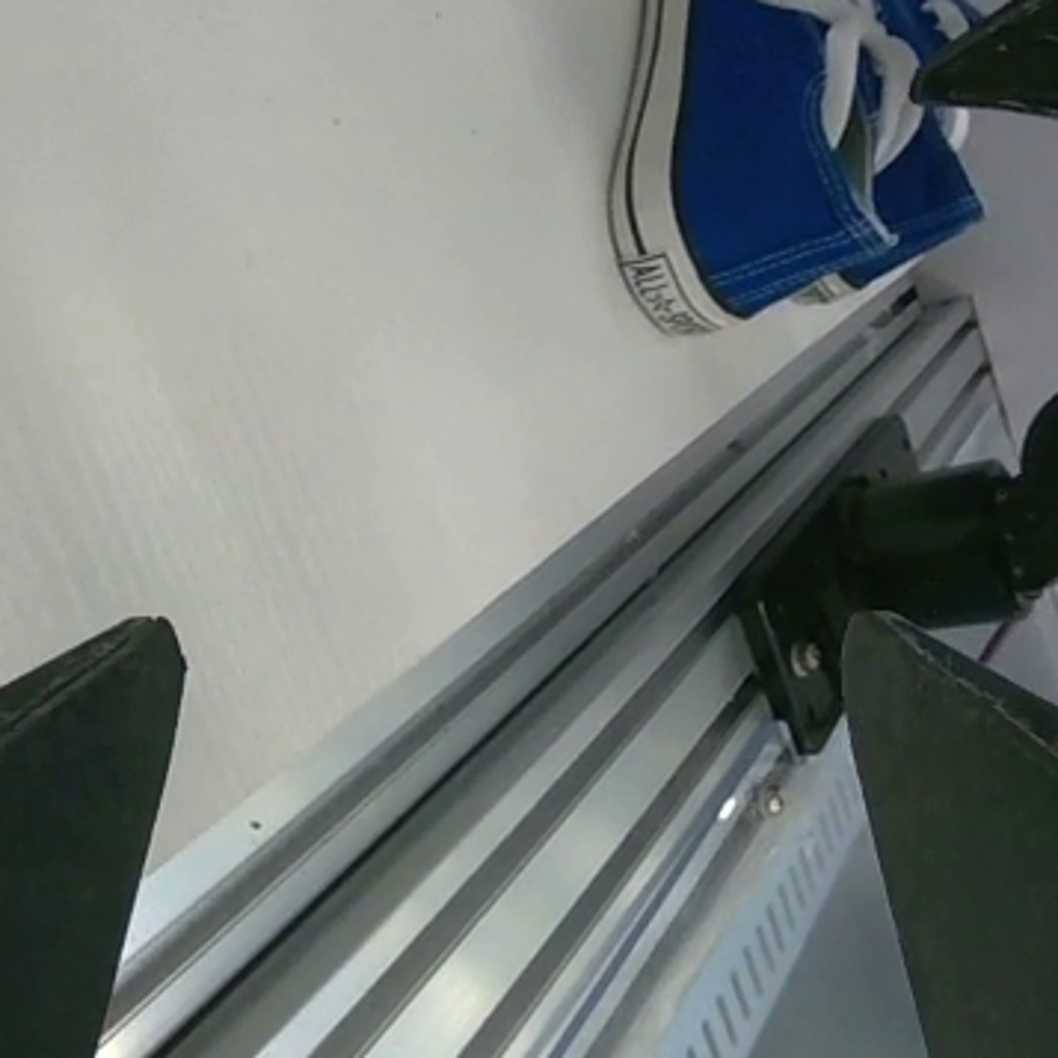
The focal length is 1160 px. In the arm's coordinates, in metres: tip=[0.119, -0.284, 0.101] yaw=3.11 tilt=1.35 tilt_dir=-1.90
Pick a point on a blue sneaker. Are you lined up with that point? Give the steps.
Blue sneaker: at (783, 170)
Going straight down, the gripper lands at: (105, 708)
Gap right in the picture ≈ 0.169 m
Gap up in the picture ≈ 0.175 m
Picture right, in the arm's axes = (cos(yaw), sin(yaw)) = (cos(3.11), sin(3.11)) = (-1.000, 0.032)
Picture up, in the arm's axes = (-sin(yaw), cos(yaw)) = (-0.032, -1.000)
Move = gap right × picture right + gap up × picture up = 0.169 × (-1.000, 0.032) + 0.175 × (-0.032, -1.000) = (-0.175, -0.170) m
New position = tip + move = (0.119, -0.284) + (-0.175, -0.170) = (-0.056, -0.454) m
Distance to move = √((-0.175)² + (-0.170)²) = 0.244 m
Lined up (within 0.02 m)? 0.244 ≥ 0.02, so no
